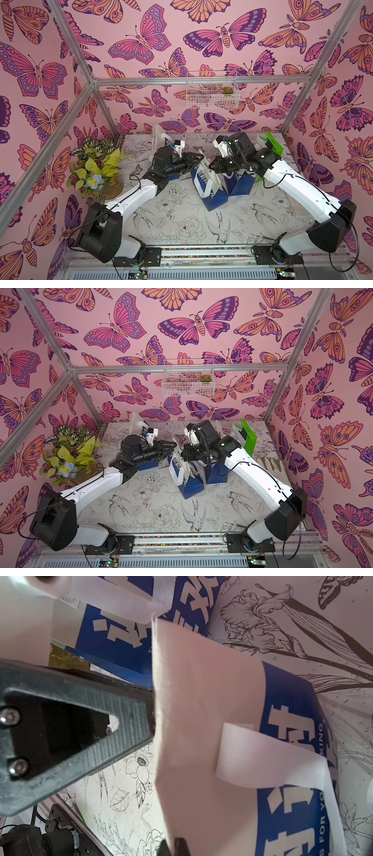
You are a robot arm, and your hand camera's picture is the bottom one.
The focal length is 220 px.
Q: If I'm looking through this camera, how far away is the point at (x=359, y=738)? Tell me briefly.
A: Around 28.0 cm.
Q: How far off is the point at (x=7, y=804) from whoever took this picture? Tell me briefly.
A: 8.7 cm from the camera.
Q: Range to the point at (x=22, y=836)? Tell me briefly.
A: 37.6 cm or so.
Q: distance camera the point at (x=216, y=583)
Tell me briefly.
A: Around 33.9 cm.
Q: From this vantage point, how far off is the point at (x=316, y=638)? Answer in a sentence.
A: I'd estimate 32.1 cm.
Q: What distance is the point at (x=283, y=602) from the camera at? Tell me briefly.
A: 34.9 cm, roughly.
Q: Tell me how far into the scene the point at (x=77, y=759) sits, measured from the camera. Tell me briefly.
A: About 8.7 cm.
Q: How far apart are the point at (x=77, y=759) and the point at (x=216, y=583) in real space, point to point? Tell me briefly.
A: About 33.3 cm apart.
